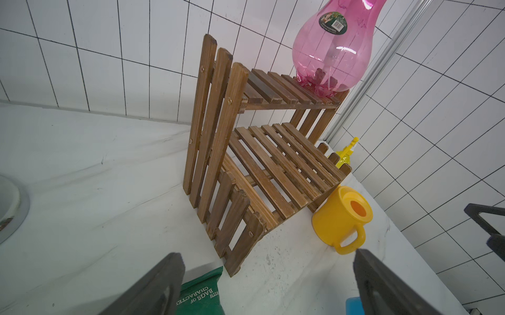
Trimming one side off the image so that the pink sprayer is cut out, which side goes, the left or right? right
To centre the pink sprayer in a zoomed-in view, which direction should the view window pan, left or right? right
